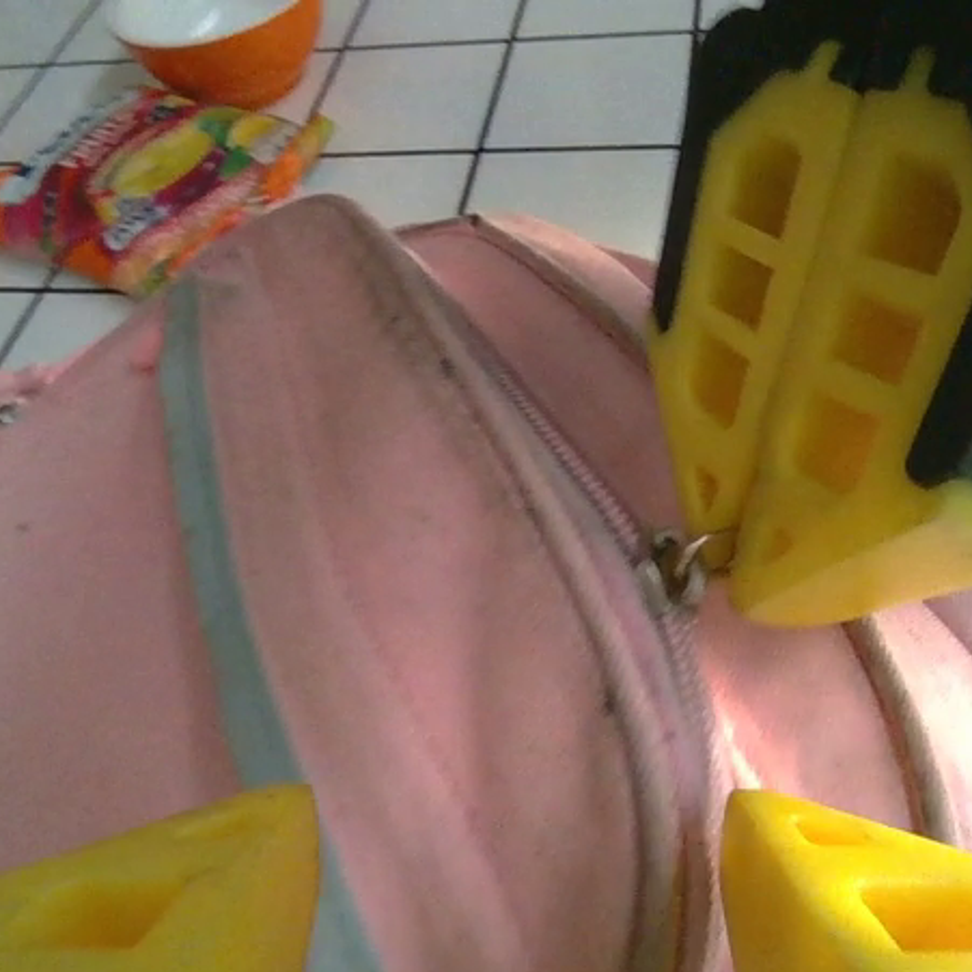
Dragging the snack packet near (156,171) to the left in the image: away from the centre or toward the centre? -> away from the centre
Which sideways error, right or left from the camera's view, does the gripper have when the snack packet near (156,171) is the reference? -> right
